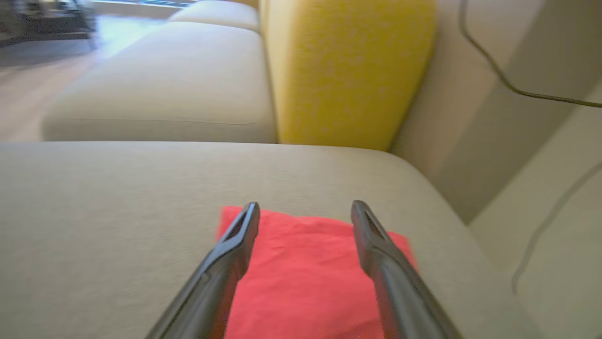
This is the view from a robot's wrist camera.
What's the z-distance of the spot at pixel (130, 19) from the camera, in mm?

Around 2553 mm.

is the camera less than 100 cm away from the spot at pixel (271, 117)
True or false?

true

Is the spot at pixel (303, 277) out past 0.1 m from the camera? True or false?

true

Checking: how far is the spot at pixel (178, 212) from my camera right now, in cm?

Roughly 29.0 cm.

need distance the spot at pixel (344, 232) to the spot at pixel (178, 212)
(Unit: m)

It's about 0.204 m.

